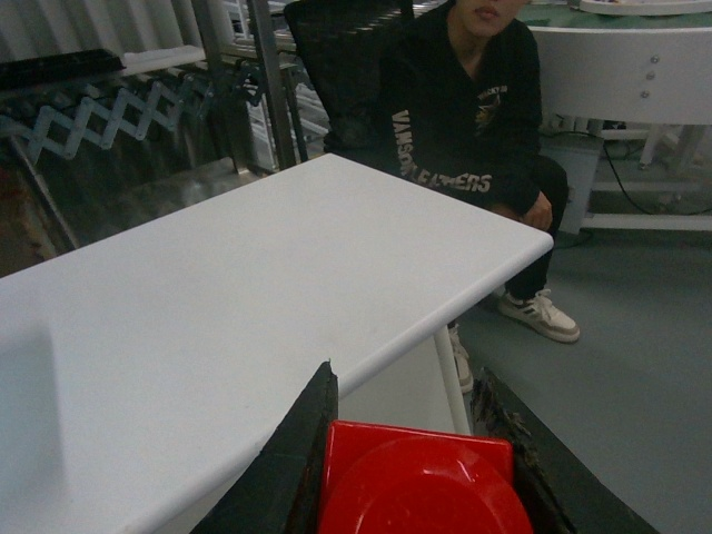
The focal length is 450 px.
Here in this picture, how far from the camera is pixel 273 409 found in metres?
0.388

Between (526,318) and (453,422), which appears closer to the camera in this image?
(453,422)

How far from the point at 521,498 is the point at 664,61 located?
1.488 m

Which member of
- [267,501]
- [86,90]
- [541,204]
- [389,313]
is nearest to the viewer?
[267,501]

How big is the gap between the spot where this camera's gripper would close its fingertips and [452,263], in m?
0.453

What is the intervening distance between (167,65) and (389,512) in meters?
1.909

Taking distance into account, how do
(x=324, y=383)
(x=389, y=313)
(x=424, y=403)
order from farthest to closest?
(x=424, y=403) > (x=389, y=313) > (x=324, y=383)

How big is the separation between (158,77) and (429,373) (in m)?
1.446

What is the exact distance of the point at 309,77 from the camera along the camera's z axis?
4.547 ft

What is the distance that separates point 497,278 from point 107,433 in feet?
1.403

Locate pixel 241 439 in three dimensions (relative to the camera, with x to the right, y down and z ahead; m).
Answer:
(-0.100, 0.133, 0.368)

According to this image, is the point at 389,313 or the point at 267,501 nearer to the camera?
the point at 267,501

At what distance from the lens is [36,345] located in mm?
496

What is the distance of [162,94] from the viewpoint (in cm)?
152.8

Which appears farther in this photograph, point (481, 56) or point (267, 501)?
point (481, 56)

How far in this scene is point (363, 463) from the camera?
0.072 meters

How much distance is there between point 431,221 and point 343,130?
809mm

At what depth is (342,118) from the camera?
1379 millimetres

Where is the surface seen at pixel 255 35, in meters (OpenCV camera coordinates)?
(-0.252, -0.572, 1.036)

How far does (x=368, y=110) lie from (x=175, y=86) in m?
0.693

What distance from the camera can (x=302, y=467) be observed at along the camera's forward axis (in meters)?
0.067

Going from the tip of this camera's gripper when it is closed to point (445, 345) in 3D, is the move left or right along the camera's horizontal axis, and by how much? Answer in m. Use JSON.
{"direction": "right", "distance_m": 0.124}

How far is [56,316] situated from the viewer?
537 millimetres

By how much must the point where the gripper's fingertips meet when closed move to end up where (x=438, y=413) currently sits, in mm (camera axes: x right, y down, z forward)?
(122, 209, 666)

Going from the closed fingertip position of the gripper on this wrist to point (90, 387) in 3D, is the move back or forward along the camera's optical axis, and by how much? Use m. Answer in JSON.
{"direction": "forward", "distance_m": 0.333}

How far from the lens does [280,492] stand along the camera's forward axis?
6.3cm

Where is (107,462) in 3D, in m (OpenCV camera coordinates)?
(-0.209, 0.150, 0.364)
